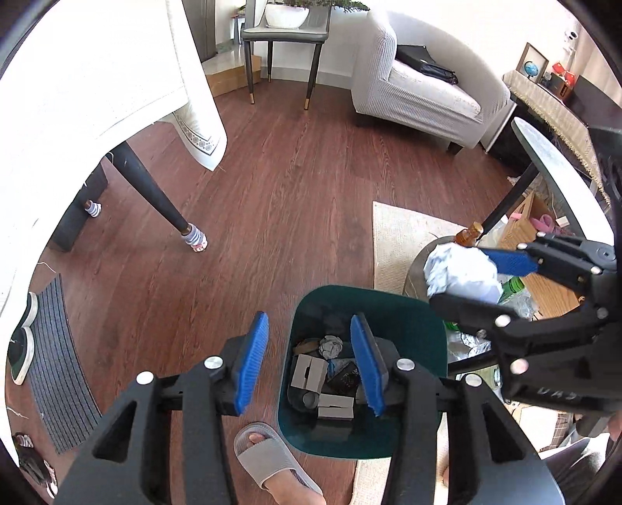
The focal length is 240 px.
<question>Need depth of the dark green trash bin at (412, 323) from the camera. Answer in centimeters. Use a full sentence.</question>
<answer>The dark green trash bin at (412, 323) is at a depth of 35.0cm.</answer>
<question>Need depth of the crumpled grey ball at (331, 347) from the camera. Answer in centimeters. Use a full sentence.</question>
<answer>The crumpled grey ball at (331, 347) is at a depth of 50.1cm.</answer>
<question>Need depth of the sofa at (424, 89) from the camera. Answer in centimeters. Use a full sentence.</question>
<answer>The sofa at (424, 89) is at a depth of 73.5cm.</answer>
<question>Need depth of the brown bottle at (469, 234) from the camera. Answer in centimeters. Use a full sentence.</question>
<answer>The brown bottle at (469, 234) is at a depth of 47.0cm.</answer>
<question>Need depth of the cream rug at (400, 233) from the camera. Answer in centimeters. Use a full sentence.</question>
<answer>The cream rug at (400, 233) is at a depth of 72.9cm.</answer>
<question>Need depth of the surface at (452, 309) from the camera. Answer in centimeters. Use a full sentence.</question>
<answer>The surface at (452, 309) is at a depth of 10.6cm.</answer>
